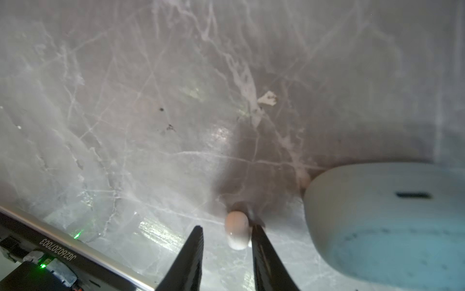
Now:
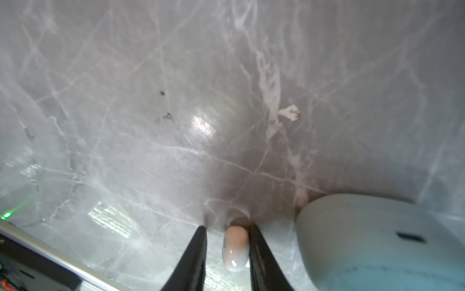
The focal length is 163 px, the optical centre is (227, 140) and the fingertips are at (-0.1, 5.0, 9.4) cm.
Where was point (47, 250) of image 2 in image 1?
[106, 261]
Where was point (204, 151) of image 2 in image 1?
[204, 151]
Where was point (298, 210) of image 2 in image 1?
[303, 191]
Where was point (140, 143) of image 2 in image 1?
[154, 154]
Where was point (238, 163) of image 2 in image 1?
[235, 156]
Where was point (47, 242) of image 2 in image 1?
[105, 253]
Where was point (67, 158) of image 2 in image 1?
[107, 178]
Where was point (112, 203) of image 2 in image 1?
[145, 212]
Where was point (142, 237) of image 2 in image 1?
[173, 239]
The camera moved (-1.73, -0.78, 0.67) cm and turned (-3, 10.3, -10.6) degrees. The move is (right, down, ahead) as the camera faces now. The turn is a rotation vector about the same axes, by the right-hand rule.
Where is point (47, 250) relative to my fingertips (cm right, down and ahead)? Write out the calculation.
Match in image 1: (106, 261)
Lens distortion: small, but non-square pixels can throw off triangulation
Estimated depth ≈ 14.8 cm
Right of the camera ≈ -16.3 cm
Down from the camera ≈ 9.4 cm
Offset = (right, down, depth) - fingertips = (-16.3, 9.4, 14.8) - (-0.1, 5.0, 9.4) = (-16.2, 4.4, 5.4) cm
If I closed now, would that point be between the fingertips? no
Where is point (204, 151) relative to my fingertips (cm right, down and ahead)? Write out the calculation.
Match in image 1: (204, 151)
Lens distortion: small
Corrected for the turn = (204, 151) rotated by (3, -10.3, 10.6) degrees = (172, 135)
Parallax in x = 172 - 204 = -32 px
Pixels from centre = 172 - 227 = -55 px
Depth = (focal length × move right - pixels from centre × move ahead) / parallax = (163 × (-1.73) - (-55) × 0.67) / (-32) = (-281.99 - (-36.85)) / (-32) = -245.14 / (-32) = 7.7 cm
Right of the camera = (x - centre x) × depth / focal length = (204 - 227) × 7.7 / 163 = -1.1 cm
Down from the camera = (y - centre y) × depth / focal length = (151 - 140) × 7.7 / 163 = 0.5 cm
Offset = (right, down, depth) - fingertips = (-1.1, 0.5, 7.7) - (-0.1, 5.0, 9.4) = (-1.0, -4.5, -1.7) cm
If I closed now, would that point be between the fingertips? no
